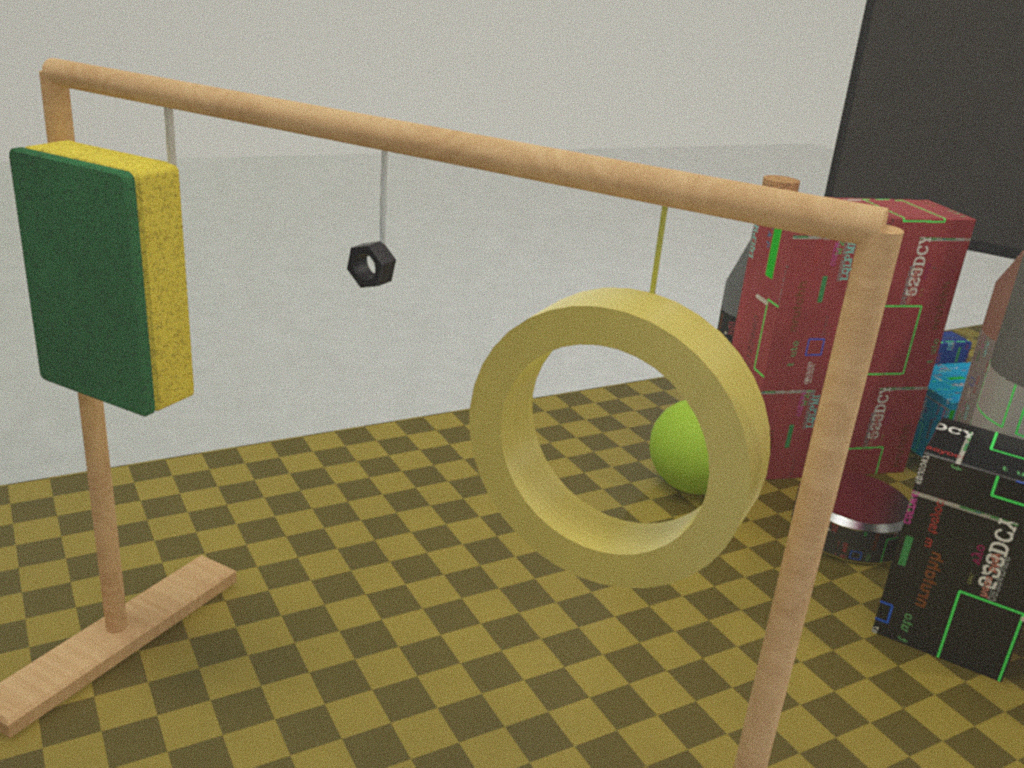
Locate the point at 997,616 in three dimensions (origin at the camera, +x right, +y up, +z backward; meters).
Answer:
(0.292, -0.140, -0.571)

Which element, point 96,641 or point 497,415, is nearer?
point 497,415

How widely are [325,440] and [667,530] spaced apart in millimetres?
507

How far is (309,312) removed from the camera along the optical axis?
293.8cm

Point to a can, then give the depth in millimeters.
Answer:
(864, 520), 678 millimeters

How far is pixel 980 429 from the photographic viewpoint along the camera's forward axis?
60.0 cm

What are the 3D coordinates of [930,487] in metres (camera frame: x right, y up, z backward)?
(0.250, -0.062, -0.568)

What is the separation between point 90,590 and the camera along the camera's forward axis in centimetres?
59.4

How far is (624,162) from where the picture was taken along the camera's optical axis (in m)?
0.305

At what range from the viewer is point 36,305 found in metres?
0.435

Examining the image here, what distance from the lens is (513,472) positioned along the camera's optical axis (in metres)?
0.342

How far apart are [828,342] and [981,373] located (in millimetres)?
113

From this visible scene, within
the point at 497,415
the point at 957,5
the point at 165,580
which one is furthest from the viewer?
the point at 957,5

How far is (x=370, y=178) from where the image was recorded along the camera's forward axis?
15.293 ft

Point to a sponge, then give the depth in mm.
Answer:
(105,272), 405 mm

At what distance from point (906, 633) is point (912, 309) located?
272mm

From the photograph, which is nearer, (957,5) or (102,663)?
(102,663)

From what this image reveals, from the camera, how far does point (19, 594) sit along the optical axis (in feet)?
1.920

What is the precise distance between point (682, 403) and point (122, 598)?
429mm
